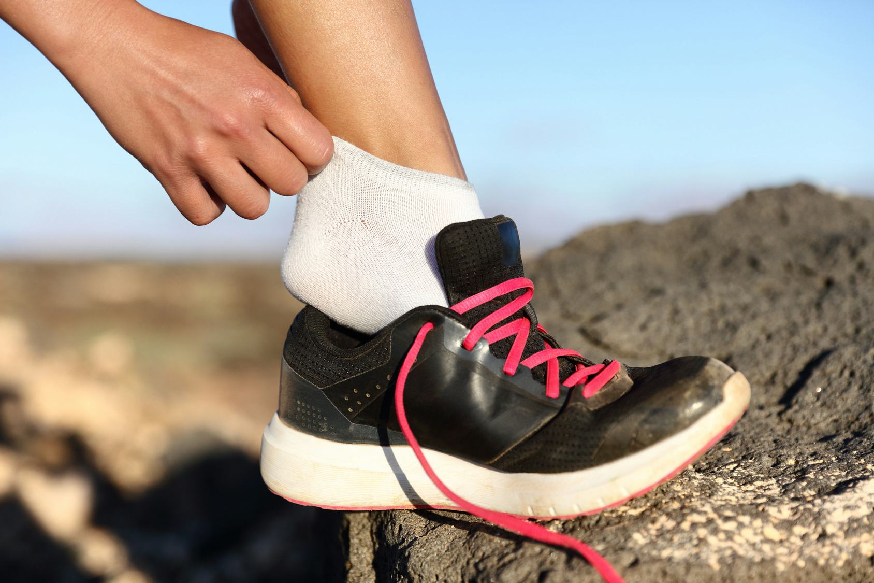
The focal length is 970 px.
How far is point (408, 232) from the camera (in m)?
0.55
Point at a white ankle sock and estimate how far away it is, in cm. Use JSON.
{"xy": [372, 237], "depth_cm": 55.6}
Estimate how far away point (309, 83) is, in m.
0.54
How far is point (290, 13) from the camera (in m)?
0.52
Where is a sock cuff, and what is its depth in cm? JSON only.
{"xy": [395, 171], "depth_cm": 55.6}
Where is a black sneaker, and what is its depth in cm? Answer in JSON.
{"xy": [481, 405], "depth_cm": 50.8}
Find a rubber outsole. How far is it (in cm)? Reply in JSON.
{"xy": [471, 481], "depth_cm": 51.9}
